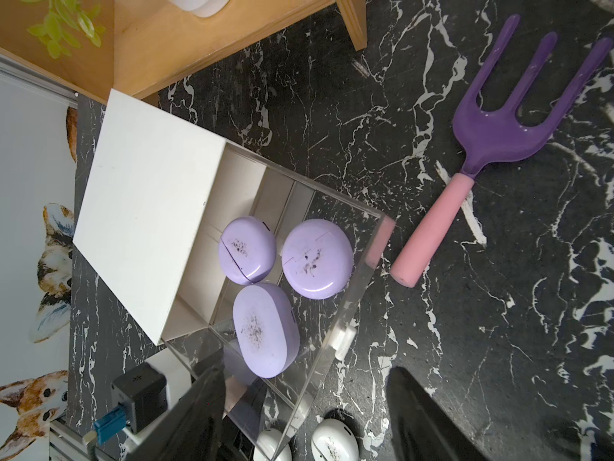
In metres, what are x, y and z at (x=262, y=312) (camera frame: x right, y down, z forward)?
(-0.033, 0.057, 0.190)

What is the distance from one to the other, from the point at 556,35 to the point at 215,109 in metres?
0.377

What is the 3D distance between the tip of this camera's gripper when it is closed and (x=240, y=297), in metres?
0.118

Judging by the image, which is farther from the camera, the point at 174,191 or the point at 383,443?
the point at 383,443

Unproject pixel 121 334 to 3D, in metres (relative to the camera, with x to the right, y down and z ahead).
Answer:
(-0.347, 0.180, 0.479)

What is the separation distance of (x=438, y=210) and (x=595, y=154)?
114mm

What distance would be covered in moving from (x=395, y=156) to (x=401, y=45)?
0.105m

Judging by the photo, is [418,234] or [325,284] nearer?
[325,284]

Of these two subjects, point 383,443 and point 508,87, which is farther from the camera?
point 383,443

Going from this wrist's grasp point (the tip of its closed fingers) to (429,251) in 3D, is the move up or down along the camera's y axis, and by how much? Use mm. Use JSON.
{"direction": "up", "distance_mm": 34}

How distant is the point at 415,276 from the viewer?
23.2 cm

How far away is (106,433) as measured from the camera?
7.53 inches

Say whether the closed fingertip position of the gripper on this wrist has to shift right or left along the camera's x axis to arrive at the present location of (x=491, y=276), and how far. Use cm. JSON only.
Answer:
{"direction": "right", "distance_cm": 15.8}

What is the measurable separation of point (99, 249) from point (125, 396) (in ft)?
0.431

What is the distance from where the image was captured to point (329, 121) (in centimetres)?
29.8

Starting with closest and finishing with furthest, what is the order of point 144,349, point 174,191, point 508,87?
point 174,191, point 508,87, point 144,349

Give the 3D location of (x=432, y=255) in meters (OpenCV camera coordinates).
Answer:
(0.113, 0.021, 0.233)

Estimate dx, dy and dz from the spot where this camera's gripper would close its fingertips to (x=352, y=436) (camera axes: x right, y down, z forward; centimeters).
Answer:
(4.6, 14.4, 16.6)

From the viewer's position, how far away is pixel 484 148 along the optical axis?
8.55 inches

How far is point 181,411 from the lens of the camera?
0.071 metres

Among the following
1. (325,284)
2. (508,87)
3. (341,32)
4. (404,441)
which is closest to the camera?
(404,441)

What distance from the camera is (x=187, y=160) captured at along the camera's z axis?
0.193 metres

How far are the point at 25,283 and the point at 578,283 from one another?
91.0 cm

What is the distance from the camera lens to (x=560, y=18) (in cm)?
20.8

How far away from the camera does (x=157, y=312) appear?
0.667 ft

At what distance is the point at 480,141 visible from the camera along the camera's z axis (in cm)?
21.8

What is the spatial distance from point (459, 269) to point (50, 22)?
406 millimetres
